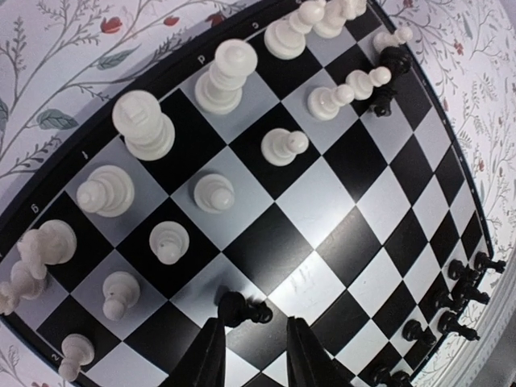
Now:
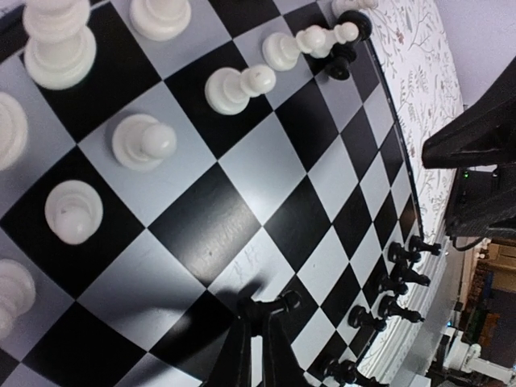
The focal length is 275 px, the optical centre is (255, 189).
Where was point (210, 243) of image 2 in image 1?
[270, 262]
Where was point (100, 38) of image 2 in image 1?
[177, 118]
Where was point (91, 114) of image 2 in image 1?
[177, 174]
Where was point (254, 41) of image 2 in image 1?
[300, 98]
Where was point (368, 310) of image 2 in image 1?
[426, 325]
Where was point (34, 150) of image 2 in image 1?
[139, 201]
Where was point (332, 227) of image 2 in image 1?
[383, 249]
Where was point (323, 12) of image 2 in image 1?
[365, 51]
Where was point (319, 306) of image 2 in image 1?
[370, 318]
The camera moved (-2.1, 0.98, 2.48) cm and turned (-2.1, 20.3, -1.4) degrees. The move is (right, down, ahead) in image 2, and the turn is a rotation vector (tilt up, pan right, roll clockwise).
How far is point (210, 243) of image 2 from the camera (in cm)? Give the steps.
In image 1: (270, 262)
Lens distortion: small
Without the rotation = (270, 262) rotated by (2.1, -20.3, 1.4) degrees = (169, 253)
Parallax in x = 169 - 210 = -41 px
Pixels from centre = 169 - 255 = -86 px
Depth = (focal length * move right - pixels from centre * move ahead) / parallax = (275 * (-2.1) - (-86) * 2.48) / (-41) = (-577.5 - (-213.28)) / (-41) = -364.22 / (-41) = 8.9 cm
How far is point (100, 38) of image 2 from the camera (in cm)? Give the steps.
In image 1: (177, 118)
Lens distortion: too large to triangulate
Estimated depth ~ 6.2 cm
